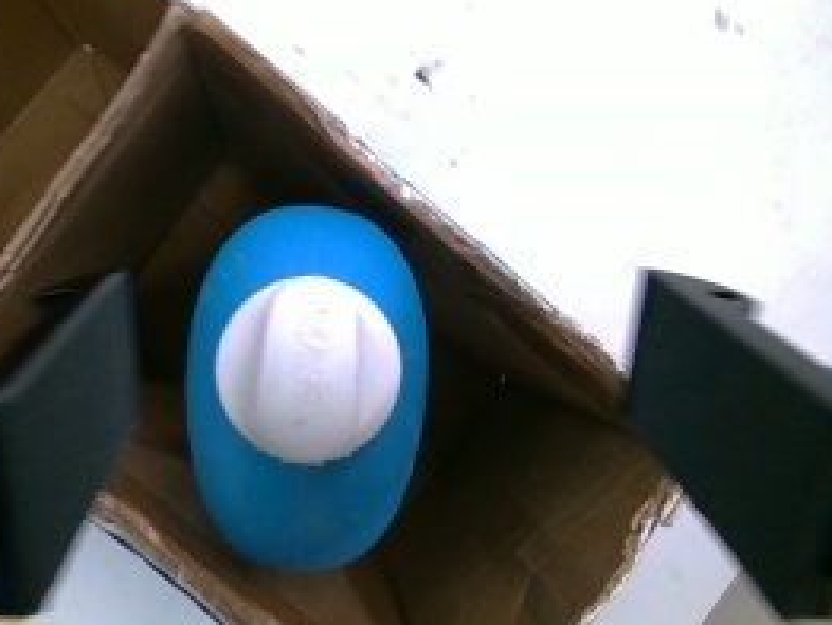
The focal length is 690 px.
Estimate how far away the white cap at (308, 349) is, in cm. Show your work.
Actual size ~ 3.2 cm
Opposite edges: (308, 277), (308, 461)
Size in pixels = 461 - 277 = 184 px
Distance from the camera = focal length * actual size / size in pixels = 690 * 3.2 / 184 = 12.0 cm
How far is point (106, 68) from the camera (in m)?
0.31
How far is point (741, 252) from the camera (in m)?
0.32
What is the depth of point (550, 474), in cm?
20.7
